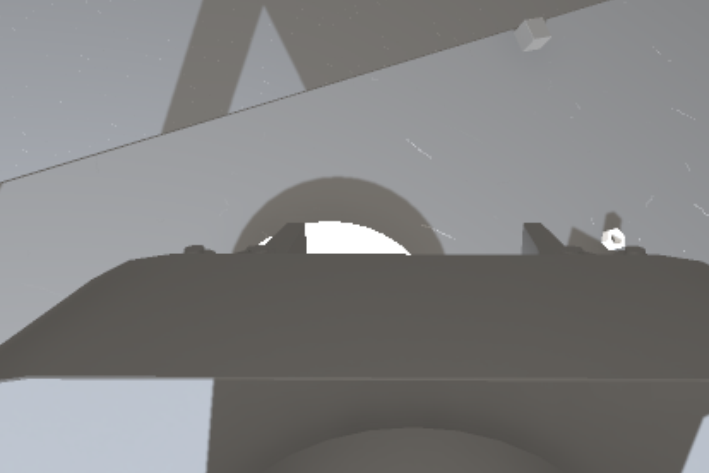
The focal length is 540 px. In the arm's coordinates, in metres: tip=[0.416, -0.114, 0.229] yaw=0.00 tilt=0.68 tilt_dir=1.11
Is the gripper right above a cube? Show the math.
Cube: at (531, 35)
Going straight down, the gripper lands at: (301, 322)
Gap right in the image ≈ 0.186 m
Gap up in the image ≈ 0.255 m
Image right, in the arm's axes = (cos(yaw), sin(yaw)) = (cos(0.00), sin(0.00)) = (1.000, 0.000)
Image up, in the arm's axes = (-sin(yaw), cos(yaw)) = (0.000, 1.000)
Move = gap right * image right + gap up * image up = 0.186 * (1.000, 0.000) + 0.255 * (0.000, 1.000) = (0.186, 0.255) m
Goal = tip + move = (0.416, -0.114) + (0.186, 0.255) = (0.602, 0.141) m
Distance to move = sqrt(0.186^2 + 0.255^2) = 0.316 m
Lined up (within 0.02 m)? 0.316 >= 0.02, so no
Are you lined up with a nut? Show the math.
Nut: at (615, 235)
Going straight down, the gripper lands at: (301, 322)
Gap right in the image ≈ 0.263 m
Gap up in the image ≈ 0.081 m
Image right, in the arm's axes = (cos(yaw), sin(yaw)) = (cos(0.00), sin(0.00)) = (1.000, 0.000)
Image up, in the arm's axes = (-sin(yaw), cos(yaw)) = (0.000, 1.000)
Move = gap right * image right + gap up * image up = 0.263 * (1.000, 0.000) + 0.081 * (0.000, 1.000) = (0.263, 0.081) m
Goal = tip + move = (0.416, -0.114) + (0.263, 0.081) = (0.679, -0.033) m
Distance to move = sqrt(0.263^2 + 0.081^2) = 0.275 m
Lined up (within 0.02 m)? 0.275 >= 0.02, so no
